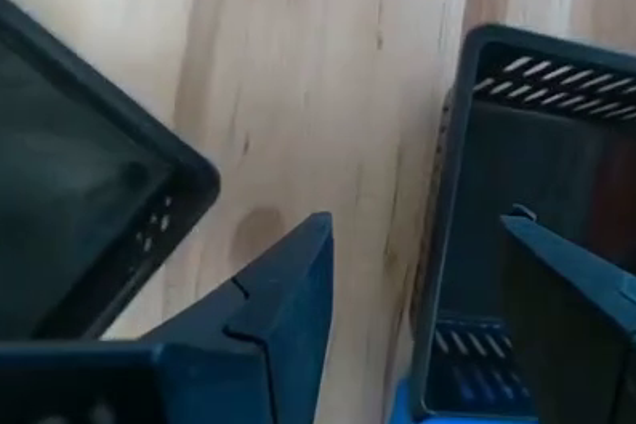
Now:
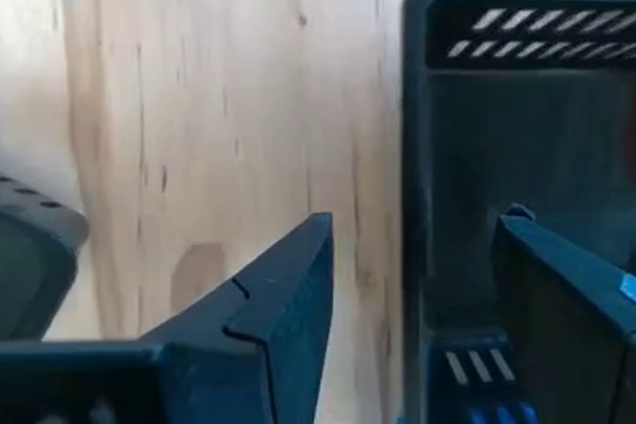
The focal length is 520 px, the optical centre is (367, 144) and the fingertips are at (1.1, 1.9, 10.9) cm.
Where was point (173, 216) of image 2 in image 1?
[247, 178]
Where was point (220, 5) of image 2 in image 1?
[318, 20]
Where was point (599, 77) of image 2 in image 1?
[582, 127]
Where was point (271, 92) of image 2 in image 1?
[344, 95]
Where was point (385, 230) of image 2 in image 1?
[414, 223]
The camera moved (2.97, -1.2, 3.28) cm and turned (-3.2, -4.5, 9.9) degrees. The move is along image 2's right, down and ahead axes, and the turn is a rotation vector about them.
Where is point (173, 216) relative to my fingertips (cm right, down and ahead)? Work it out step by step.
Same point in image 1: (247, 178)
Lens distortion: small
With the camera's turn undone = (247, 178) rotated by (3.2, 4.5, -9.9) degrees = (294, 165)
Parallax in x = 294 - 173 = 121 px
Pixels from centre = 294 - 367 = -73 px
Depth = (focal length · move right - pixels from centre · move ahead) / parallax = (520 · 2.97 - (-73) · 3.28) / 121 = (1544.4 - (-239.44)) / 121 = 1783.84 / 121 = 14.7 cm
Right of the camera = (x - centre x) · depth / focal length = (173 - 367) · 14.7 / 520 = -5.5 cm
Down from the camera = (y - centre y) · depth / focal length = (216 - 144) · 14.7 / 520 = 2.0 cm
From the fingertips = (right, down, depth) - fingertips = (-5.5, 2.0, 14.7) - (1.1, 1.9, 10.9) = (-6.6, 0.1, 3.8) cm
Is that point where the fingertips would close? no
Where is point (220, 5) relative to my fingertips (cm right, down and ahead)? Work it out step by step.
Same point in image 1: (318, 20)
Lens distortion: small
With the camera's turn undone = (318, 20) rotated by (3.2, 4.5, -9.9) degrees = (335, -3)
Parallax in x = 335 - 220 = 115 px
Pixels from centre = 335 - 367 = -32 px
Depth = (focal length · move right - pixels from centre · move ahead) / parallax = (520 · 2.97 - (-32) · 3.28) / 115 = (1544.4 - (-104.96)) / 115 = 1649.36 / 115 = 14.3 cm
Right of the camera = (x - centre x) · depth / focal length = (220 - 367) · 14.3 / 520 = -4.0 cm
Down from the camera = (y - centre y) · depth / focal length = (5 - 144) · 14.3 / 520 = -3.8 cm
From the fingertips = (right, down, depth) - fingertips = (-4.0, -3.8, 14.3) - (1.1, 1.9, 10.9) = (-5.1, -5.7, 3.4) cm
Is that point where the fingertips would close? no
